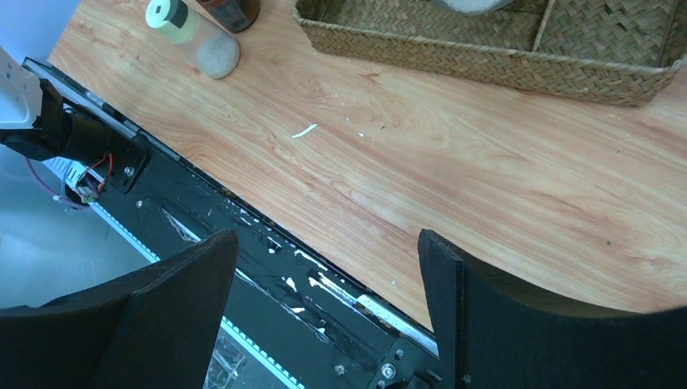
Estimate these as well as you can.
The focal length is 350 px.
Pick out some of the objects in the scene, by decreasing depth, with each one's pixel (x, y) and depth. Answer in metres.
- clear glass jar: [203, 44]; 0.425 m
- grey object: [373, 305]; 0.355 m
- woven basket: [616, 52]; 0.318 m

